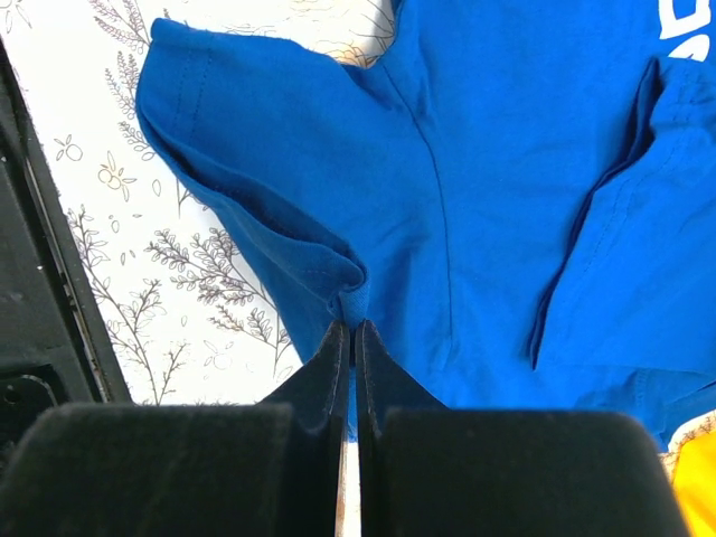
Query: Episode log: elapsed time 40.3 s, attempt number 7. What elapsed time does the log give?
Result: 40.3 s
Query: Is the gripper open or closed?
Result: The gripper is closed, with its tips together.
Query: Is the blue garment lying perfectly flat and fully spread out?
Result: No, it is partly folded over and creased.
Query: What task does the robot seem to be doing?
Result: Folding a t-shirt
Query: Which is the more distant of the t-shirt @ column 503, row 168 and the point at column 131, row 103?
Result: The t-shirt @ column 503, row 168.
